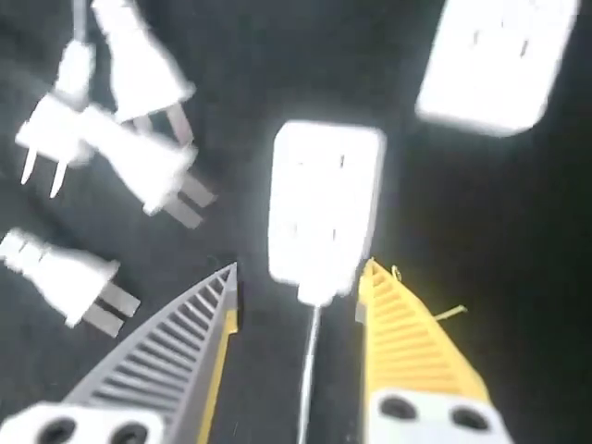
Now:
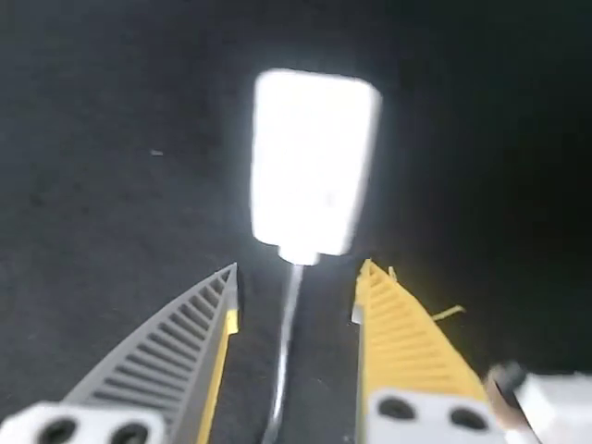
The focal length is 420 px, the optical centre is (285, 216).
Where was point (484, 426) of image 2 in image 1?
on the gripper
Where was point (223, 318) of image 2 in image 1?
on the gripper
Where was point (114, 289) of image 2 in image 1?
[248, 390]
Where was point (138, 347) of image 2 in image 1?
on the gripper
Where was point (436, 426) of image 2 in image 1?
on the gripper
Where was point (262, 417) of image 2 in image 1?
out of view
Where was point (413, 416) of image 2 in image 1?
on the gripper
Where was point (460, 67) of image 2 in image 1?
out of view
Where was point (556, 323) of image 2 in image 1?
out of view
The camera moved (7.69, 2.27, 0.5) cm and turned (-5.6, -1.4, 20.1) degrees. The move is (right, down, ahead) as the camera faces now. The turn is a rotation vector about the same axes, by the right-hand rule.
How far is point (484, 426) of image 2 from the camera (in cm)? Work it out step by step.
Match in image 1: it moves with the camera, so can't triangulate
Estimated depth ≈ 7.1 cm
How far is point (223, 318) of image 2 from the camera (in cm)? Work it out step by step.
Match in image 1: it moves with the camera, so can't triangulate
Estimated depth ≈ 10.8 cm
